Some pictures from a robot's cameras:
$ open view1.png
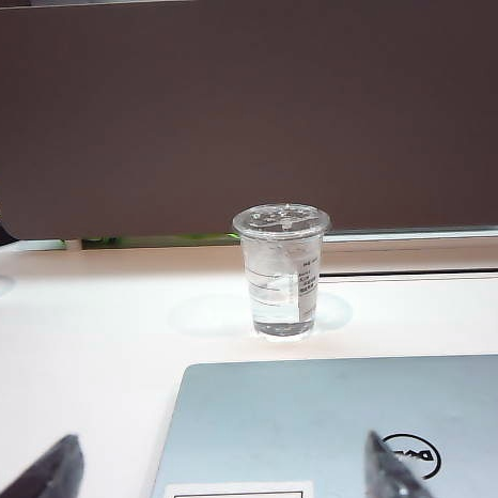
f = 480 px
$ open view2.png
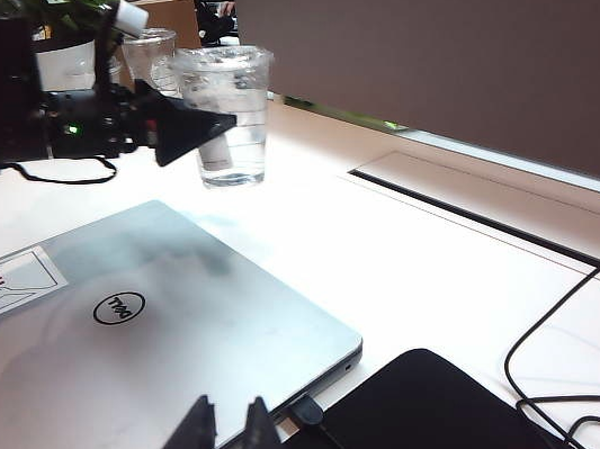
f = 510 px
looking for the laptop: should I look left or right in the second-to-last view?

right

